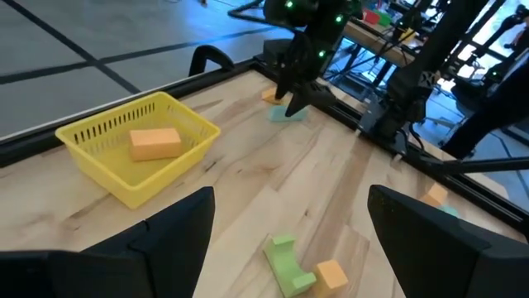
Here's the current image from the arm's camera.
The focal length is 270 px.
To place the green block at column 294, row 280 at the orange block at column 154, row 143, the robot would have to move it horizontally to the left in the image.
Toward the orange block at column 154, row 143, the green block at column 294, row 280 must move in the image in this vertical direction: up.
